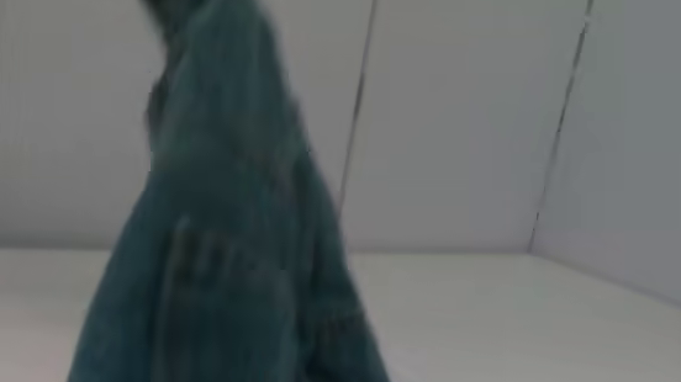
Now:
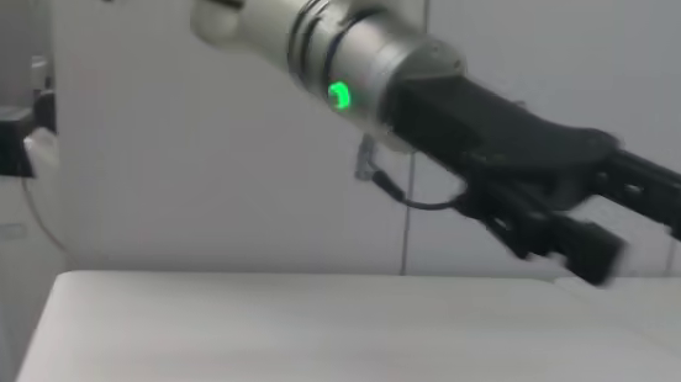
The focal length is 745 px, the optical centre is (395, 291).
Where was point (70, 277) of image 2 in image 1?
out of view
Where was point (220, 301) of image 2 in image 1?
out of view
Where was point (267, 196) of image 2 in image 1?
out of view
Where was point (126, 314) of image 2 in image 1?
out of view
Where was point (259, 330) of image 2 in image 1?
out of view
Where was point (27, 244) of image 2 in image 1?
out of view
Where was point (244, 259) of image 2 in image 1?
out of view
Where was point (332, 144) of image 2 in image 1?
out of view
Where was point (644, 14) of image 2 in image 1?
out of view
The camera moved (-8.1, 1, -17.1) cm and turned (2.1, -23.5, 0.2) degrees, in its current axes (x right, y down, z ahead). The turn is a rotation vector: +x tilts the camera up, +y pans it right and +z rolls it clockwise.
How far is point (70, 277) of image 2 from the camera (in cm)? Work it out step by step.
Match in image 1: out of view, so can't triangulate
Depth ≈ 79.0 cm
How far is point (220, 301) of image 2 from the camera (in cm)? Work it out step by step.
Match in image 1: out of view, so can't triangulate
Depth ≈ 76.0 cm
